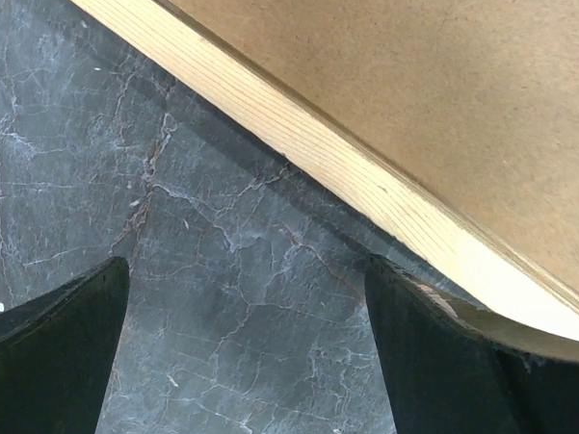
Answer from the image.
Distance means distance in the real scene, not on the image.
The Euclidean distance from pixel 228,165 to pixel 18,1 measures 4 inches.
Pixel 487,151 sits 5 inches from the camera.
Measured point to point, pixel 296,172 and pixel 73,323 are 3 inches apart.
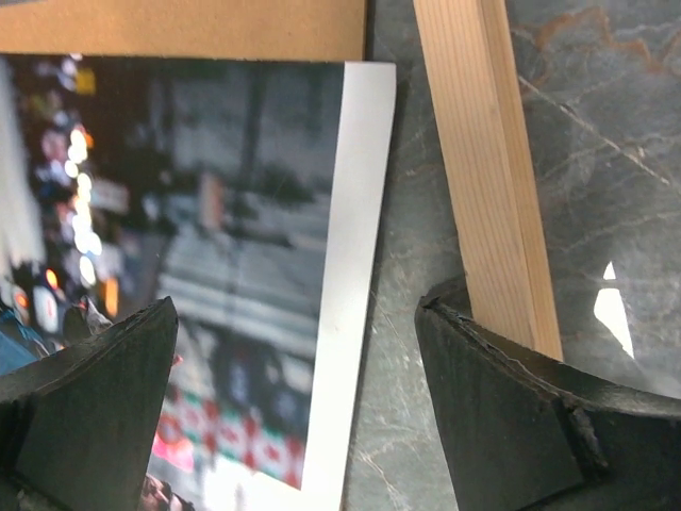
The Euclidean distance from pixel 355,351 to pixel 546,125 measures 4 inches.
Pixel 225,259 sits 7 inches from the camera.
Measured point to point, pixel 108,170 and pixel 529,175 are 7 inches apart.
